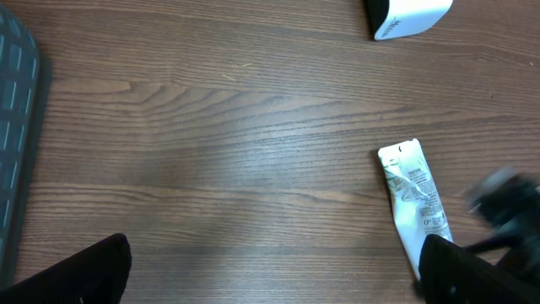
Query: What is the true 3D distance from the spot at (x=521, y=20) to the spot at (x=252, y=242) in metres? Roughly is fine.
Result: 0.52m
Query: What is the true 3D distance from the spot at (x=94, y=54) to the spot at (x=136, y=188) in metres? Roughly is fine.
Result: 0.17m
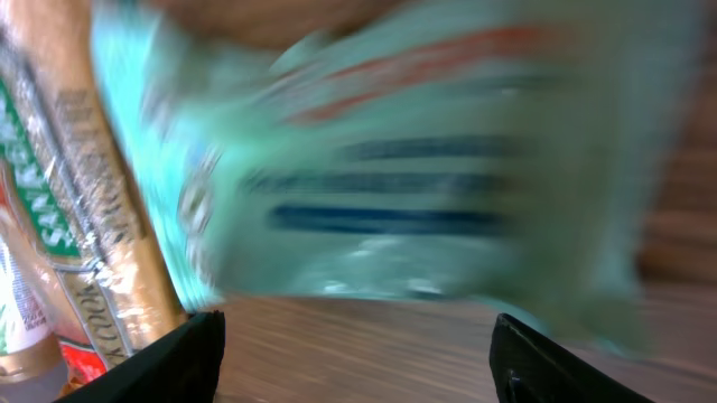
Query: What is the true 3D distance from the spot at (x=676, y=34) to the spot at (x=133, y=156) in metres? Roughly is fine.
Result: 0.14m
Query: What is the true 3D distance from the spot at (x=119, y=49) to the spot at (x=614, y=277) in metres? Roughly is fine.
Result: 0.15m
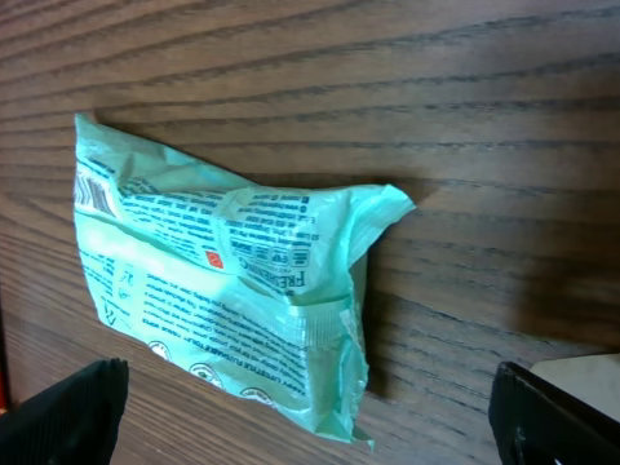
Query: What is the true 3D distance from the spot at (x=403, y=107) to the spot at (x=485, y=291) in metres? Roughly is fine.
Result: 0.05m
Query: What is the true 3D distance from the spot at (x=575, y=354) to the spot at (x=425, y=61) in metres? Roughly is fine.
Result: 0.08m
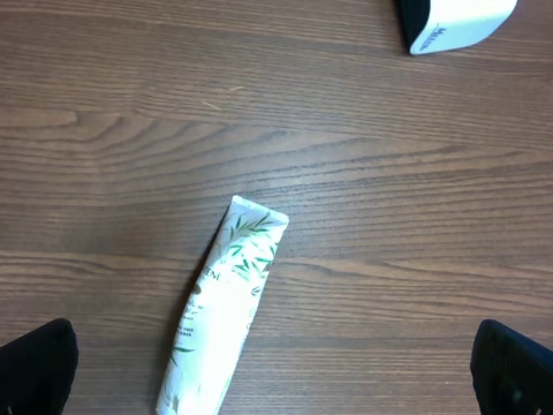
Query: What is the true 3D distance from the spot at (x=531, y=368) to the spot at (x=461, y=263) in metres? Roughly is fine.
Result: 0.34m
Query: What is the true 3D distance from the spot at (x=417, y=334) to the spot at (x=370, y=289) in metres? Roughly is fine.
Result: 0.07m
